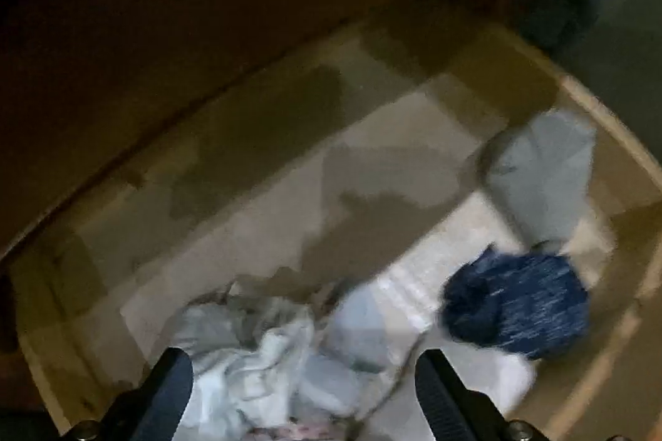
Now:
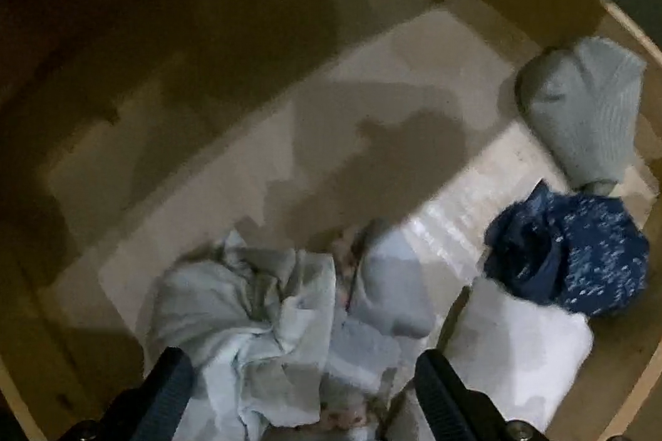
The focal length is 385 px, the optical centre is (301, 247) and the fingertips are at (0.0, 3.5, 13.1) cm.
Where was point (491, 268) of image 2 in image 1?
[445, 317]
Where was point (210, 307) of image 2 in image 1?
[210, 334]
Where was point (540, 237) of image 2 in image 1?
[480, 291]
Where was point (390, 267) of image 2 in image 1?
[356, 316]
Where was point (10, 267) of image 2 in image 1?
[49, 300]
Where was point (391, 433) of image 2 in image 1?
out of view
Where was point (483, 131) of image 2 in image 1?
[445, 201]
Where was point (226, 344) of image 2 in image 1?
[220, 359]
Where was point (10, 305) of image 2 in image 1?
[49, 329]
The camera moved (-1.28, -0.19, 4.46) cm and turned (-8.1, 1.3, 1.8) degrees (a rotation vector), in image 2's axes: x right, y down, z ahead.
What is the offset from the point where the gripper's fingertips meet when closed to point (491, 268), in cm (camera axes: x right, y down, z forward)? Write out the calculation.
Match in image 1: (445, 317)
Lens distortion: too large to triangulate
Depth ≈ 16.3 cm
Right of the camera ≈ 8.8 cm
Down from the camera ≈ 1.0 cm
From the fingertips = (right, down, depth) − fingertips = (8.8, 1.0, 16.3) − (0.0, 3.5, 13.1) = (8.8, -2.5, 3.2) cm
Would closing now pinch that exact spot? no
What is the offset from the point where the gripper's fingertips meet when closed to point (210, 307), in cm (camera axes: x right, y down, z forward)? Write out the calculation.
Match in image 1: (210, 334)
Lens distortion: too large to triangulate
Depth ≈ 13.8 cm
Right of the camera = (x − centre x) × depth ÷ focal length = (210 − 301) × 13.8 ÷ 385 = -3.3 cm
Down from the camera = (y − centre y) × depth ÷ focal length = (307 − 247) × 13.8 ÷ 385 = 2.2 cm
From the fingertips = (right, down, depth) − fingertips = (-3.3, 2.2, 13.8) − (0.0, 3.5, 13.1) = (-3.3, -1.3, 0.7) cm
Would closing now pinch that exact spot? maybe
